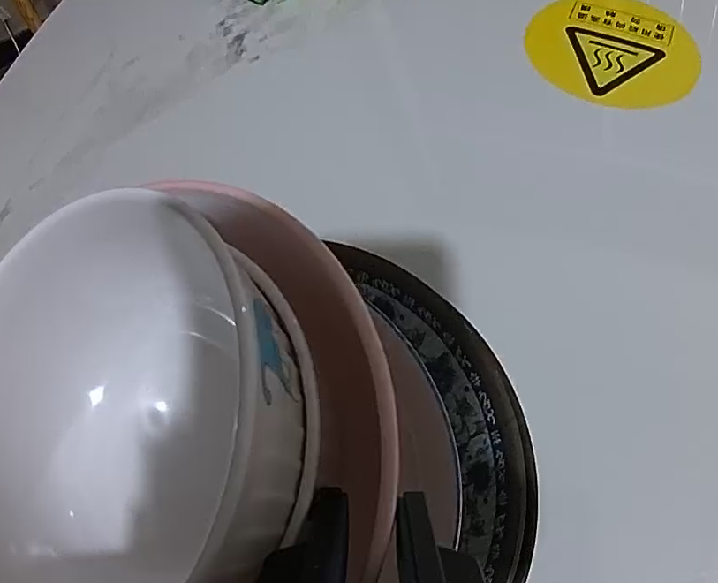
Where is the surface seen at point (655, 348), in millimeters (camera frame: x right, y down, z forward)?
(114, 19, 186)

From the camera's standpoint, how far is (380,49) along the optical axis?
0.29m

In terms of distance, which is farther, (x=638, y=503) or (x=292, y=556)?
(x=638, y=503)

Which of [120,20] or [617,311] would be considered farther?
[120,20]

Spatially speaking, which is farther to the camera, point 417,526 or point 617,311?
point 617,311

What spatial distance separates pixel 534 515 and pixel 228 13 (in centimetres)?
38.5

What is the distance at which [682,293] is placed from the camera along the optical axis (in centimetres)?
19.1

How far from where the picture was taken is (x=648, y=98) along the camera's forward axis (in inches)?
9.10

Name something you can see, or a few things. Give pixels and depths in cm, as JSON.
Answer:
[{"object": "white bowl", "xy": [94, 412], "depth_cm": 15.3}]

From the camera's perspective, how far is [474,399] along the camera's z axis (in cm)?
17.6

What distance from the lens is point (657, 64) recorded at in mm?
238

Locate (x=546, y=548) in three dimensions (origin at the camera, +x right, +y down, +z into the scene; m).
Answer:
(0.067, 0.090, 0.170)

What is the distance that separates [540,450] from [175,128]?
0.28 metres

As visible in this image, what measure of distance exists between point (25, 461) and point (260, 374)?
0.319 ft

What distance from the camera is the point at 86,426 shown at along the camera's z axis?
0.495ft

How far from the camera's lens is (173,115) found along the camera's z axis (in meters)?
0.33

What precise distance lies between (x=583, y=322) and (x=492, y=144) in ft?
0.32

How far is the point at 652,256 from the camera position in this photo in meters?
0.20
